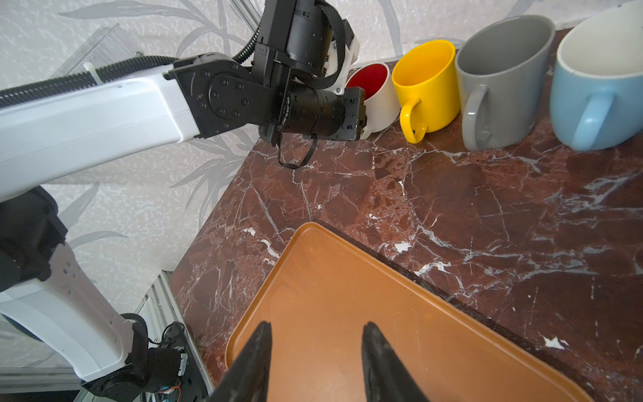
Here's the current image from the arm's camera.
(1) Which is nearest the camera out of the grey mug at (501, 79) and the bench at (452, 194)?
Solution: grey mug
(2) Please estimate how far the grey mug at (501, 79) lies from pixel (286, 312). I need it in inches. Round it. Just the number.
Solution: 15
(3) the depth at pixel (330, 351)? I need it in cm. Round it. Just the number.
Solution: 30
